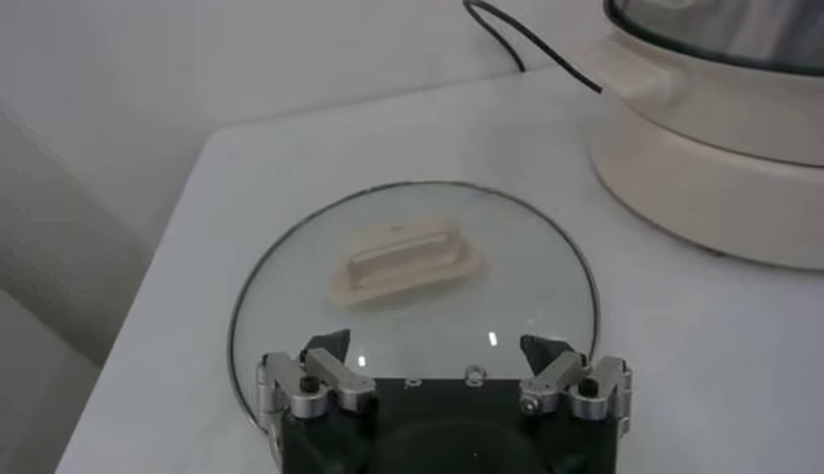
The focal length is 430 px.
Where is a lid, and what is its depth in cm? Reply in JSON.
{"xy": [433, 267], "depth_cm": 31.3}
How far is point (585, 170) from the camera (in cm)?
42.4
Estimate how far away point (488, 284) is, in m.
0.333
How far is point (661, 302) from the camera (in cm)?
30.8
